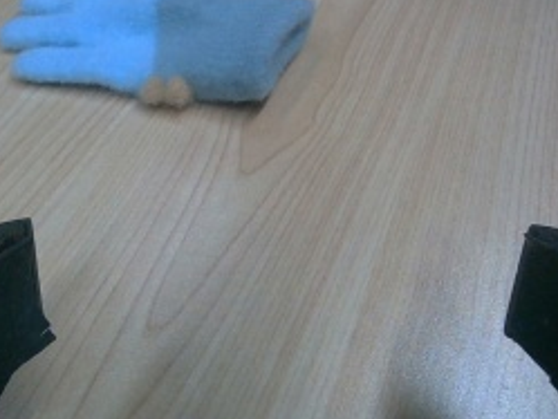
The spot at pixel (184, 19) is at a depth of 7.4 inches.
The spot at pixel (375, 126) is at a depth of 6.8 inches.
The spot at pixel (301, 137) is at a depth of 6.6 inches.
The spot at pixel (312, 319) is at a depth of 5.0 inches.
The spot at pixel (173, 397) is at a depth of 4.4 inches.
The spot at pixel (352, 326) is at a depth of 4.9 inches.
